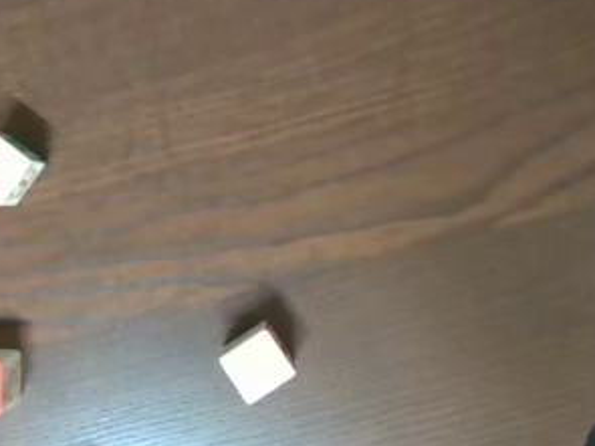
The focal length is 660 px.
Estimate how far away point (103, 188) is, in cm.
37.7
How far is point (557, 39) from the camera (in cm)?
36.6
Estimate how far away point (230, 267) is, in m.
0.38
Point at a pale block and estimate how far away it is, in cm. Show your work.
Location: (255, 358)
Edge pixels: (239, 337), (274, 389)
Span in pixels = √((274 − 239)² + (389 − 337)²) = 63 px
True span ≈ 3.3 cm
Depth = focal length × true span ÷ span in pixels = 660 × 3.3 ÷ 63 = 34.6 cm
